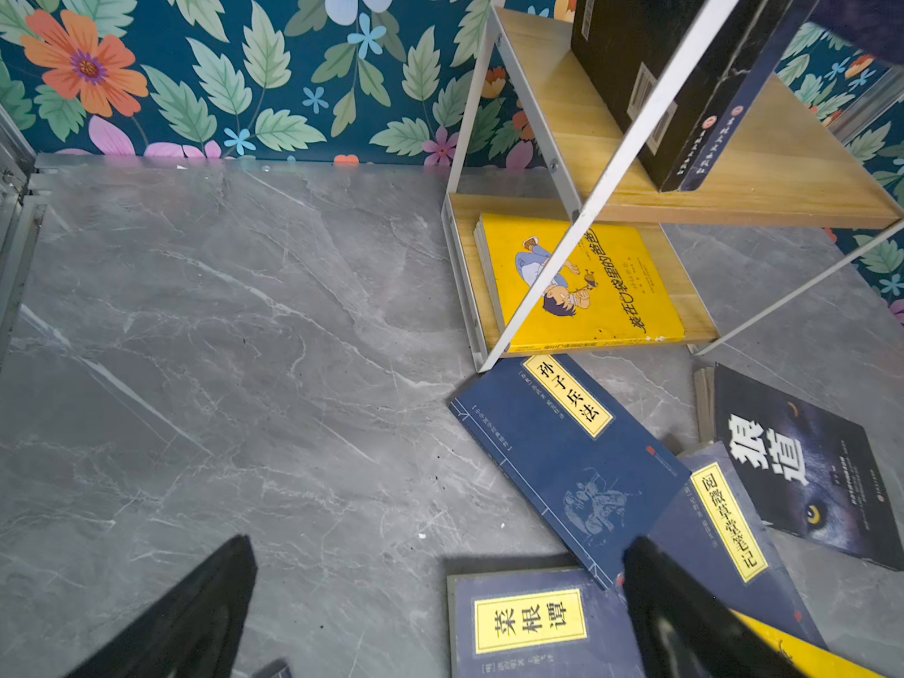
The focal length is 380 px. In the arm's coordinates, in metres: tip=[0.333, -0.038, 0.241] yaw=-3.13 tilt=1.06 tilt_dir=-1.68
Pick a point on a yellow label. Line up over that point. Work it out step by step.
Yellow label: at (532, 622)
Where the gripper would land: (381, 590)
Offset right in the image: about 0.115 m
Offset up in the image: about -0.019 m
Image right, in the arm's axes = (cos(yaw), sin(yaw)) = (cos(-3.13), sin(-3.13)) = (-1.000, -0.012)
Image up, in the arm's axes = (-sin(yaw), cos(yaw)) = (0.012, -1.000)
Move = offset right * image right + offset up * image up = 0.115 * (-1.000, -0.012) + (-0.019) * (0.012, -1.000) = (-0.115, 0.018) m
New position = tip + move = (0.333, -0.038) + (-0.115, 0.018) = (0.218, -0.020) m
Length of the move = sqrt((-0.115)^2 + 0.018^2) = 0.116 m
Lined up before the move (within 0.02 m)? 0.116 >= 0.02, so no
